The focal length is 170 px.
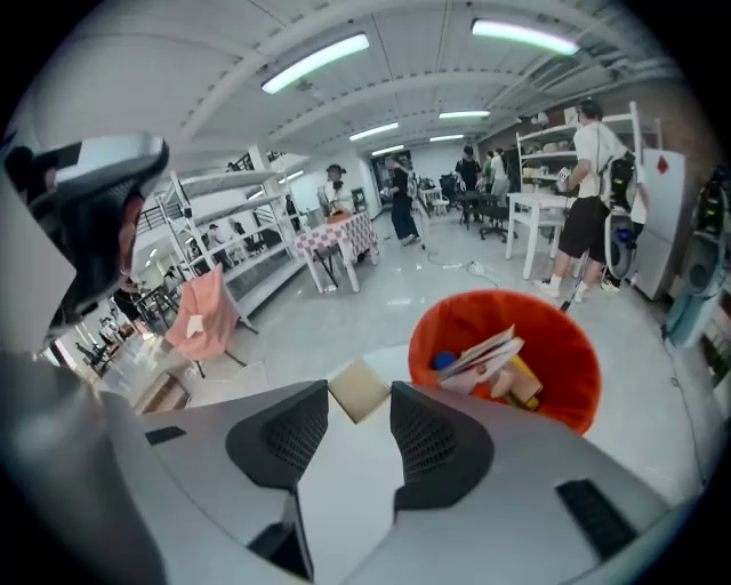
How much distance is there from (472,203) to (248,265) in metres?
3.99

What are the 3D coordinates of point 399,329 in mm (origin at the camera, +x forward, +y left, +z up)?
(1313, -296, -258)

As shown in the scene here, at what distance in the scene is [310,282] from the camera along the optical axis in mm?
2524

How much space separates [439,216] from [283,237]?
3.92 metres

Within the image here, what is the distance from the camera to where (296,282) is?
267.3cm

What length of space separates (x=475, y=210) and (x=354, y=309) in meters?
2.65

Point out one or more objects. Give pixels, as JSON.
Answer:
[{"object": "tan block", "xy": [356, 390]}]

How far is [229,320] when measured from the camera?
1.36 meters

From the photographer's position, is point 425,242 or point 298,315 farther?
point 425,242

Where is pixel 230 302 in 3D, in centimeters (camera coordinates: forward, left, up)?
(145.3, 128.8, -5.3)

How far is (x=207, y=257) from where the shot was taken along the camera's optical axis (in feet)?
4.57

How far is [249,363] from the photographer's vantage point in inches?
53.81

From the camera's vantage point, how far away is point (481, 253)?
1968mm

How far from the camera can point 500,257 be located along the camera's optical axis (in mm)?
1763

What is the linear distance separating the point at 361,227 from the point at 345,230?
413 millimetres

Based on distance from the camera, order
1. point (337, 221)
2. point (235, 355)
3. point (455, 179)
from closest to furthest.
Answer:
1. point (235, 355)
2. point (337, 221)
3. point (455, 179)

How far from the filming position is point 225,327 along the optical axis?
4.258 feet

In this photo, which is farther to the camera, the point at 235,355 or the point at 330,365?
the point at 235,355
